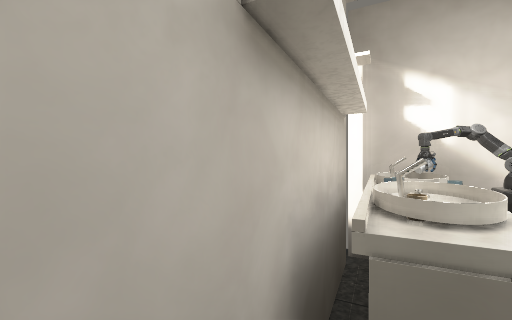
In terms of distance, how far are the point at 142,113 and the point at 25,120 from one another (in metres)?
0.132

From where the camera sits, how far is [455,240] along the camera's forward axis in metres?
0.691

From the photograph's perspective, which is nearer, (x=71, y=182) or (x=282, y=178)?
(x=71, y=182)

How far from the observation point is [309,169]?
3.878ft

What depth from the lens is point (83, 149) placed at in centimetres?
27.9

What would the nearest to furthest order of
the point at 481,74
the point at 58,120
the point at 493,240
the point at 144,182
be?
the point at 58,120
the point at 144,182
the point at 493,240
the point at 481,74

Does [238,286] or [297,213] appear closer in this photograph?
[238,286]

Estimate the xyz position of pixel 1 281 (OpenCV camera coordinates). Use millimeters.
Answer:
(-223, 107, 219)

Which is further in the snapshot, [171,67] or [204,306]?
[204,306]

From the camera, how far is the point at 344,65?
100.7cm

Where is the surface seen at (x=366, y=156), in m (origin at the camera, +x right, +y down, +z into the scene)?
(1.139, -0.036, 2.567)

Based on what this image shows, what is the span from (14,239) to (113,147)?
0.422 ft

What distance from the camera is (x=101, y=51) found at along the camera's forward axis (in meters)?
0.297

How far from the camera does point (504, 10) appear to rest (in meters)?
2.077

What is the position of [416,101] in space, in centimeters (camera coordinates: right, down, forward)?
(152.3, -55.5, 236.5)

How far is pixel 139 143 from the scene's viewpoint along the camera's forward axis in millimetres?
344

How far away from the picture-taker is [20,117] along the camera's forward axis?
0.230m

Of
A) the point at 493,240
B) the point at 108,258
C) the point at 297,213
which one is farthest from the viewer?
the point at 297,213

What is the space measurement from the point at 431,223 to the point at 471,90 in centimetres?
201.9

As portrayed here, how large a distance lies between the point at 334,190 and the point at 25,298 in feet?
5.902

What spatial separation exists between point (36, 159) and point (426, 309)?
904 mm

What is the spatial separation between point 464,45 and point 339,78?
1.875 meters

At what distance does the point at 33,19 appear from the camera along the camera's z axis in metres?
0.238
